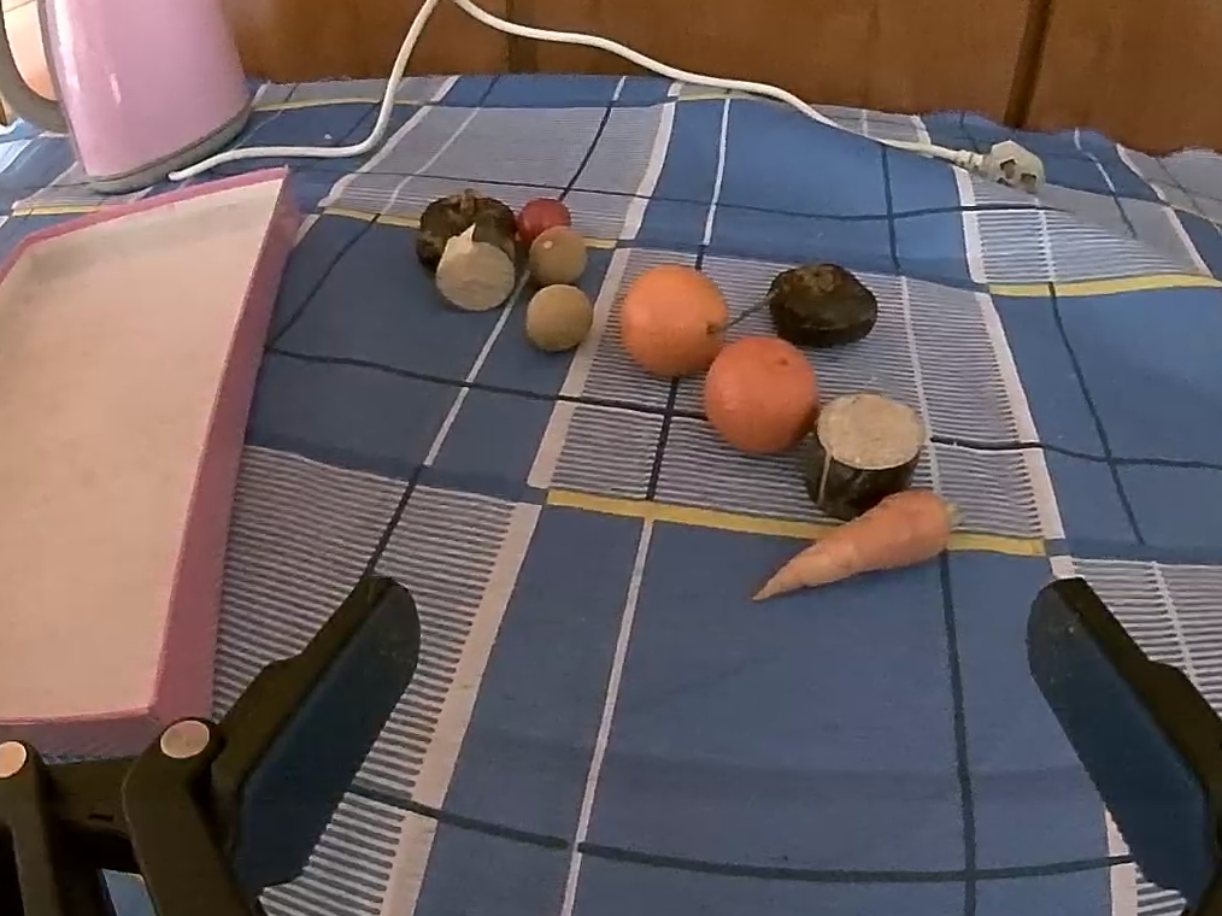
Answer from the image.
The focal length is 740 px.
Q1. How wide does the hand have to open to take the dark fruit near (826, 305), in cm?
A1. 4.5 centimetres

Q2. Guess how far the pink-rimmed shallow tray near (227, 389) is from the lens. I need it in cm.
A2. Estimated at 20.9 centimetres.

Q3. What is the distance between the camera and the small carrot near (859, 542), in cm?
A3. Close to 20.5 centimetres.

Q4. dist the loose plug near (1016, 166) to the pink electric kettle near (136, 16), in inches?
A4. It comes to 22.1 inches.

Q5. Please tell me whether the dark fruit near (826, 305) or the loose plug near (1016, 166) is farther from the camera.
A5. The loose plug.

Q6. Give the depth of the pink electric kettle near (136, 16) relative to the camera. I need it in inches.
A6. The depth is 12.7 inches.

